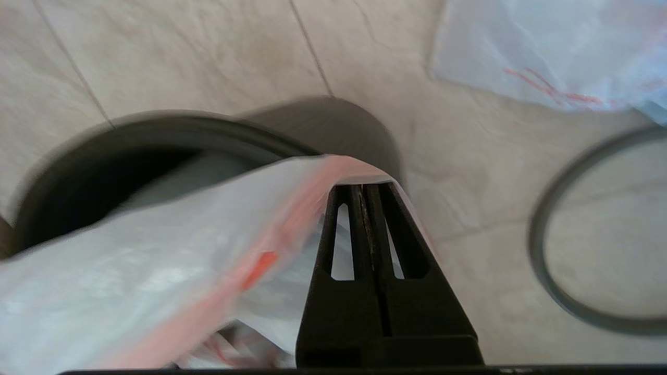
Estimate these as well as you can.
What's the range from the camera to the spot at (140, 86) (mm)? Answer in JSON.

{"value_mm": 449}

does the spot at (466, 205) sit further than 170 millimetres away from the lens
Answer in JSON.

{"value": true}

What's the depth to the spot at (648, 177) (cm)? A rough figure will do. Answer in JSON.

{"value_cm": 37}

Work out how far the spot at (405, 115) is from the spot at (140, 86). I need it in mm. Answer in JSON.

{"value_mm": 353}

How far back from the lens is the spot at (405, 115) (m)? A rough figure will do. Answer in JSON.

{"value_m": 0.40}

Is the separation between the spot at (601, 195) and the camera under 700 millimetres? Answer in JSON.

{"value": true}

